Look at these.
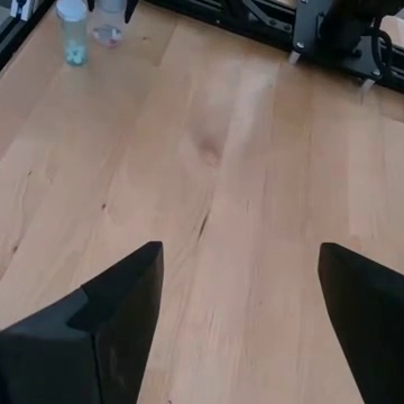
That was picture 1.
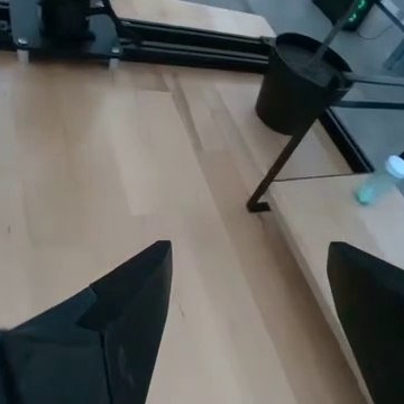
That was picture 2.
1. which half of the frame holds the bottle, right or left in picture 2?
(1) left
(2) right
2
